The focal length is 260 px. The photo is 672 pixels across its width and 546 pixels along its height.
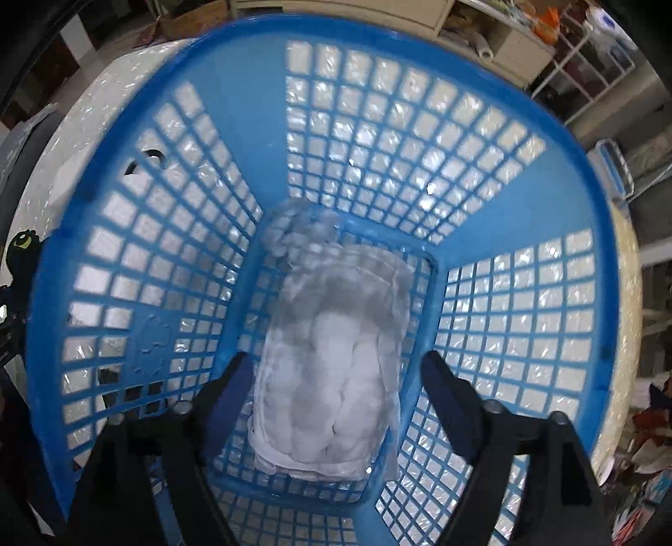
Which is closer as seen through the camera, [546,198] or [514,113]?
[514,113]

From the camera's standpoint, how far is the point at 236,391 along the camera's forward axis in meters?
0.090

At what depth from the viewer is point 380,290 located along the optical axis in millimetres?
155

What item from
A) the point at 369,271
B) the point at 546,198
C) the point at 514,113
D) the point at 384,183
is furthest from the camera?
the point at 369,271

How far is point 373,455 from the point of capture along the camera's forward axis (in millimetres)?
144

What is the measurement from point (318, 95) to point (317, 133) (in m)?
0.023

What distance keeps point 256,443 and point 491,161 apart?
0.671 feet

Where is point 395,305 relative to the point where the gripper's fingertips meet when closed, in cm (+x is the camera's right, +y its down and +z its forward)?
(3.4, -2.5, 2.5)

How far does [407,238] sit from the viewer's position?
171 millimetres

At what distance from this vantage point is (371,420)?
5.51 inches

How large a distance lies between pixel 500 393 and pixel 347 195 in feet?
0.468

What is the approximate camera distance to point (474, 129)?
0.079 metres

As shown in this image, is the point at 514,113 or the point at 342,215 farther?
the point at 342,215

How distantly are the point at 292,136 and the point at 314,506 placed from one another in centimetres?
24.2

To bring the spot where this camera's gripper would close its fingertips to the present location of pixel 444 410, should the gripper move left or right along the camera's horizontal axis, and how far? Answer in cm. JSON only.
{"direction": "right", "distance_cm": 3.7}

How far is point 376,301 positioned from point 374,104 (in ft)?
0.356

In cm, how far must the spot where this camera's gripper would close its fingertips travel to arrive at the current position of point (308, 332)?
2.9

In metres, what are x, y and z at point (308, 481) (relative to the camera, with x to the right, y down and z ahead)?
(-0.021, 0.143, 0.148)

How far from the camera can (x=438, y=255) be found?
0.175m

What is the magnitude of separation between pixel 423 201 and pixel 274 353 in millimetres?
124

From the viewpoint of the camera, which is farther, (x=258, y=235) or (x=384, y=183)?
(x=258, y=235)

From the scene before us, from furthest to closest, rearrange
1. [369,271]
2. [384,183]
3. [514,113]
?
[369,271] → [384,183] → [514,113]

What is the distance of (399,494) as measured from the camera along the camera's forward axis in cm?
13.5

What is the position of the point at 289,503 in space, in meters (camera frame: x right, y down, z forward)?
(-0.037, 0.164, 0.141)

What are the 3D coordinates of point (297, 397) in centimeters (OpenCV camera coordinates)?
(-2.4, 6.6, 14.3)

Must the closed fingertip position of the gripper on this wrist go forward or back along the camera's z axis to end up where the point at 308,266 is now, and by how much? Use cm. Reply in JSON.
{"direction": "forward", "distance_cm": 2.9}

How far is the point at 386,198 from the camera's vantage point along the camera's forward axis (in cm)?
14.1
